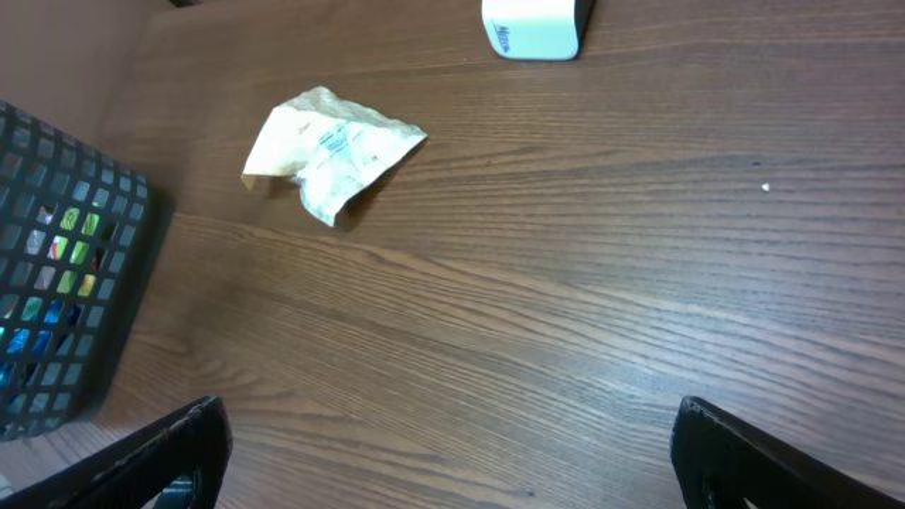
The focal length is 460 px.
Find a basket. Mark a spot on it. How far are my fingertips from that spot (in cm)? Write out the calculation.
Where the fingertips would meet: at (447, 420), depth ~ 9.5 cm
Basket: at (82, 211), depth ~ 54.1 cm
Forward = object depth - fingertip depth = 54.1 - 9.5 = 44.6 cm
Right of the fingertips ~ -43.5 cm
Down from the fingertips ~ -8.3 cm
Total distance = sqrt(forward**2 + right**2 + down**2) = sqrt(44.6**2 + (-43.5)**2 + (-8.3)**2) = 62.9 cm
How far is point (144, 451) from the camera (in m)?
0.07
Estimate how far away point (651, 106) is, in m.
0.38
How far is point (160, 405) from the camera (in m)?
0.55
